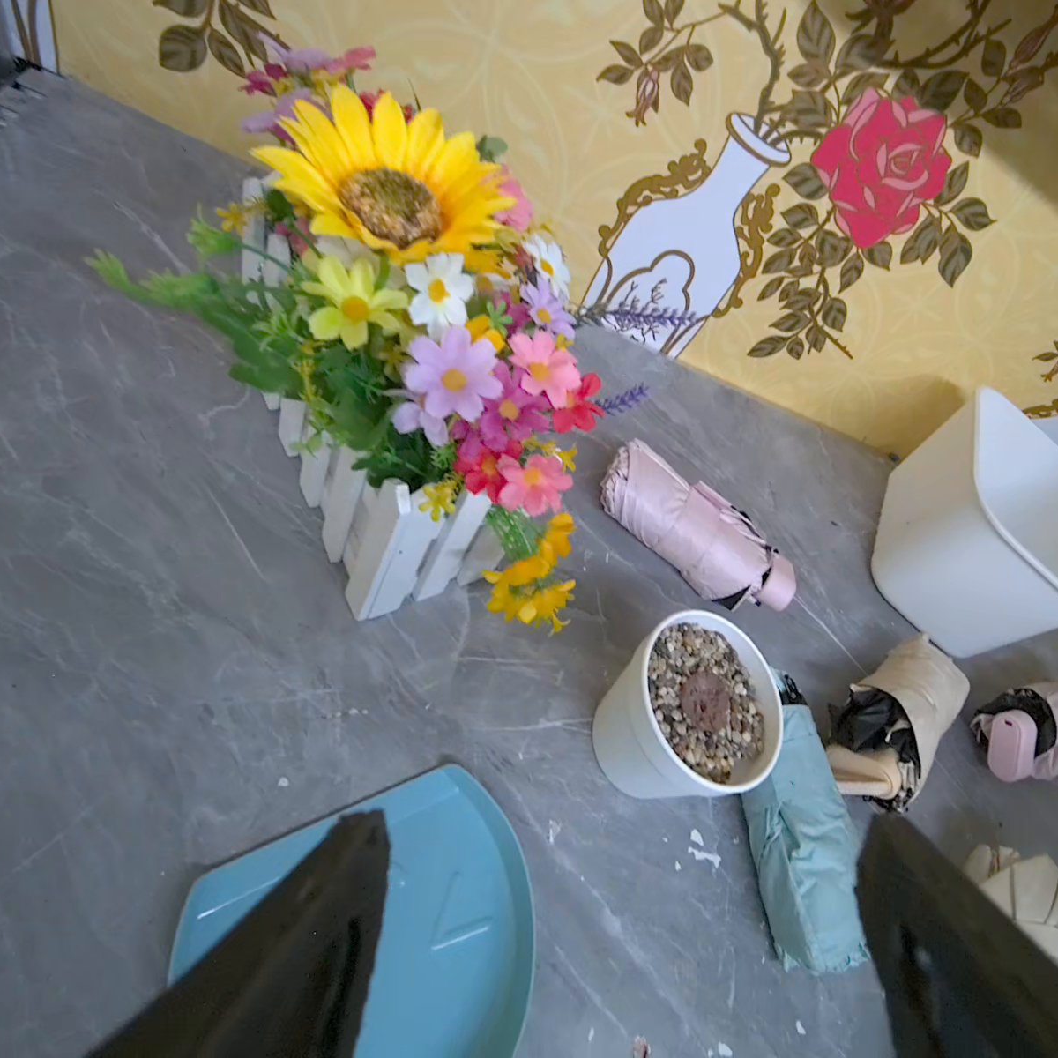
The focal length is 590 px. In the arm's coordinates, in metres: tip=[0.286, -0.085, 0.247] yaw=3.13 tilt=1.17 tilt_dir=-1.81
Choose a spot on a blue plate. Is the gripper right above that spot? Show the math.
Blue plate: pixel (456, 949)
Spot straight below the gripper: (367, 936)
Error right in the picture ≈ 0.040 m
Error up in the picture ≈ -0.005 m
Picture right, in the arm's axes = (cos(yaw), sin(yaw)) = (cos(3.13), sin(3.13)) = (-1.000, 0.012)
Picture up, in the arm's axes = (-sin(yaw), cos(yaw)) = (-0.012, -1.000)
Move = error right * picture right + error up * picture up = 0.040 * (-1.000, 0.012) + (-0.005) * (-0.012, -1.000) = (-0.040, 0.005) m
New position = tip + move = (0.286, -0.085) + (-0.040, 0.005) = (0.246, -0.080) m
Distance to move = sqrt((-0.040)^2 + 0.005^2) = 0.040 m
Lined up (within 0.02 m)? 0.040 >= 0.02, so no
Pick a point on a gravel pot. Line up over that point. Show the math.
Gravel pot: pixel (638, 758)
Spot straight below the gripper: (367, 936)
Error right in the picture ≈ 0.112 m
Error up in the picture ≈ 0.072 m
Picture right, in the arm's axes = (cos(yaw), sin(yaw)) = (cos(3.13), sin(3.13)) = (-1.000, 0.012)
Picture up, in the arm's axes = (-sin(yaw), cos(yaw)) = (-0.012, -1.000)
Move = error right * picture right + error up * picture up = 0.112 * (-1.000, 0.012) + 0.072 * (-0.012, -1.000) = (-0.113, -0.071) m
New position = tip + move = (0.286, -0.085) + (-0.113, -0.071) = (0.173, -0.156) m
Distance to move = sqrt((-0.113)^2 + (-0.071)^2) = 0.133 m
Lined up to begin with (within 0.02 m)? 0.133 >= 0.02, so no
